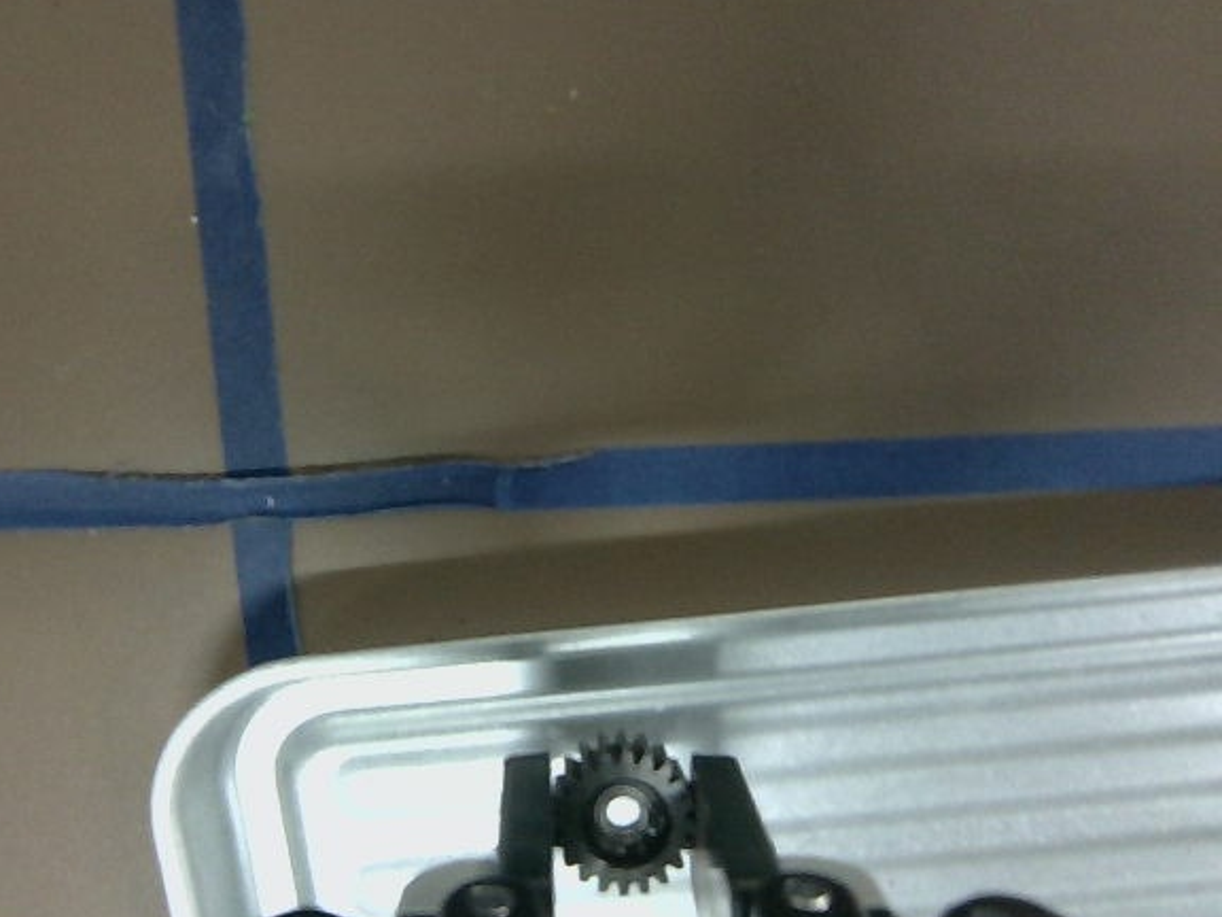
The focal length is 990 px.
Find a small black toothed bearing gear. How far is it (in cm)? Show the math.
Pixel: (624, 803)
Endpoints: (617, 737), (632, 885)
Apparent size = sqrt((632 - 617)^2 + (885 - 737)^2) = 149 px
Real size ≈ 2.2 cm
Depth = focal length * real size / apparent size = 990 * 2.2 / 149 = 14.6 cm
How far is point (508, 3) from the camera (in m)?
0.15
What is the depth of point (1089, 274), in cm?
16.1
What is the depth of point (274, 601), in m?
0.18
